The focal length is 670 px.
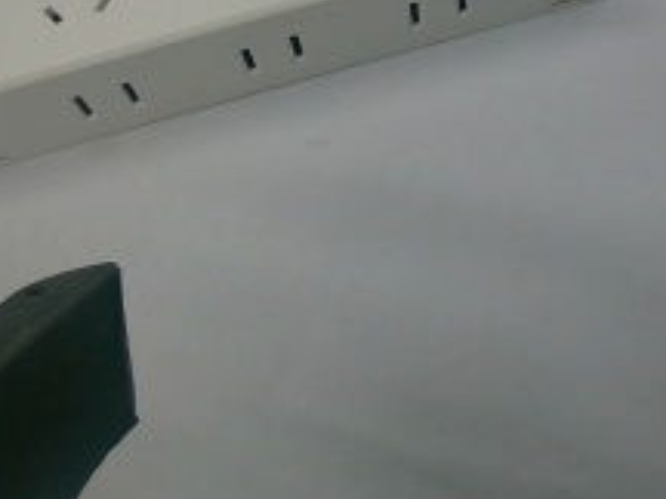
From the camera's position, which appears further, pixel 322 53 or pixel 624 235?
pixel 322 53

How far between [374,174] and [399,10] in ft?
0.14

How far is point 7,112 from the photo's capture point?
6.82 inches

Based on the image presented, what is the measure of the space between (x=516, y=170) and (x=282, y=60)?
0.07 m

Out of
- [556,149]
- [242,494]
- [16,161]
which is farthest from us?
[16,161]

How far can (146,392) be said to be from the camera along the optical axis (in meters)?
0.15

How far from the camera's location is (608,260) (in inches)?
5.48

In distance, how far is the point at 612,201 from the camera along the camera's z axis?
0.15 metres

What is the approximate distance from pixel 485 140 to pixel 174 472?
0.10 m

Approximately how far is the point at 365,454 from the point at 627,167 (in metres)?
0.09

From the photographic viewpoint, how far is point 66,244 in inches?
6.73

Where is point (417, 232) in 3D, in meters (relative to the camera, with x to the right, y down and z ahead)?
(0.020, -0.004, 0.152)

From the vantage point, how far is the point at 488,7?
0.17 m

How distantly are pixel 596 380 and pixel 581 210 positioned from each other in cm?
3.9

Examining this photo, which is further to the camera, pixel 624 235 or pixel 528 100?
pixel 528 100

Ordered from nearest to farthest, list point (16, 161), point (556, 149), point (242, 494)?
point (242, 494) → point (556, 149) → point (16, 161)

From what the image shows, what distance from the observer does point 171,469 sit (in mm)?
138

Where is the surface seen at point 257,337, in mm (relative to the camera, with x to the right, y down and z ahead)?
(-16, 19, 148)

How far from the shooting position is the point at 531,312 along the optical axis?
0.450 ft

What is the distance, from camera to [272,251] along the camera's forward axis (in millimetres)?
158

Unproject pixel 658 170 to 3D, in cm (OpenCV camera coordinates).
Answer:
(7.4, -1.8, 14.7)

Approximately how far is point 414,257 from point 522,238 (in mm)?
24

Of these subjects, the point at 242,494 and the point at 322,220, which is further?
the point at 322,220
